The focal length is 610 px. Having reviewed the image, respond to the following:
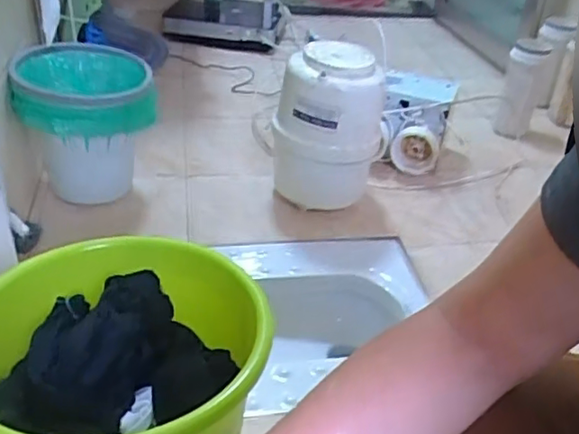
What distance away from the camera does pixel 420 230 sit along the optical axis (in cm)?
143.5

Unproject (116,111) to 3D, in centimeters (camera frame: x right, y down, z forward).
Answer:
(-32.4, -19.9, 116.4)

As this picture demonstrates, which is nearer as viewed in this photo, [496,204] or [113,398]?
[113,398]

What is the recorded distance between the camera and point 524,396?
41.4cm

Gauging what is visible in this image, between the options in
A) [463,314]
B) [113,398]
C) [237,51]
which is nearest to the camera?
[463,314]

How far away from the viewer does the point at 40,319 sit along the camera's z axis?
74.1 centimetres

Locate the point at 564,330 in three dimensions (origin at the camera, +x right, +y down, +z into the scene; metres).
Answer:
(0.159, 0.066, 0.347)

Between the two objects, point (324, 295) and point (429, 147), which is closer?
point (324, 295)

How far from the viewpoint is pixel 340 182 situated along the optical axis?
1.312 metres

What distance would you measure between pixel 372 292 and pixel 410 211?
0.305 m

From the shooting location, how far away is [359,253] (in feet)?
4.150

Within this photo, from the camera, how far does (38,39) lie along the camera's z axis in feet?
3.864

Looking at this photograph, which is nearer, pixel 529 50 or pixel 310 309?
pixel 310 309

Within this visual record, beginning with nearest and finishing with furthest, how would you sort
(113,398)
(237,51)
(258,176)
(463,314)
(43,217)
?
(463,314)
(113,398)
(43,217)
(258,176)
(237,51)

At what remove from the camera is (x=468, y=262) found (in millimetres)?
1299

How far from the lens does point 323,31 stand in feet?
7.639

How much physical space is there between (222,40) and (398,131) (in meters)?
0.873

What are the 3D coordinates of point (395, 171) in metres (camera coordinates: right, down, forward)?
(0.265, -0.113, 1.512)

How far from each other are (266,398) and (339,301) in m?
0.313

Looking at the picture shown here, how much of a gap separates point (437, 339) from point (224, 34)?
1919mm

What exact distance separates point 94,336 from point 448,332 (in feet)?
1.357

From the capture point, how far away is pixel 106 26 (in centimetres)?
158.0

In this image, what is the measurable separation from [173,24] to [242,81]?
1.221ft
